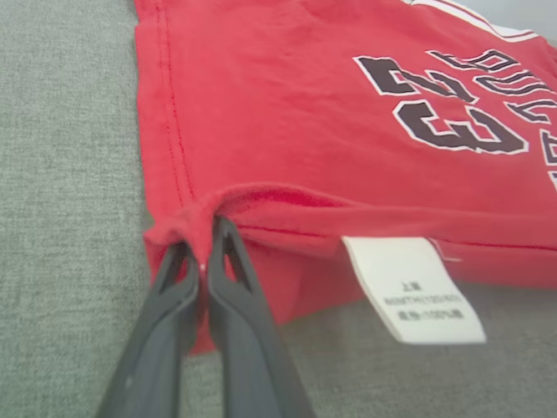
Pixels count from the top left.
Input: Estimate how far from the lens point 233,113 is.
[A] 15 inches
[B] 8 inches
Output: B
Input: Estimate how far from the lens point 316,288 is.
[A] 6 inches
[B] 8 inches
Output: A
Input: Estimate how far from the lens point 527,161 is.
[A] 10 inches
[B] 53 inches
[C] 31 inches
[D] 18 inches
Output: A
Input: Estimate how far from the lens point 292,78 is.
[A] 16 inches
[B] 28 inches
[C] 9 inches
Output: C
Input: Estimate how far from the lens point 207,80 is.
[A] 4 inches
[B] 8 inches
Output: B
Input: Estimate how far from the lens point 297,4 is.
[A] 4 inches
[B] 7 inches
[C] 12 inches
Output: C
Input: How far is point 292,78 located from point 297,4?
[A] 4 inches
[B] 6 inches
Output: A
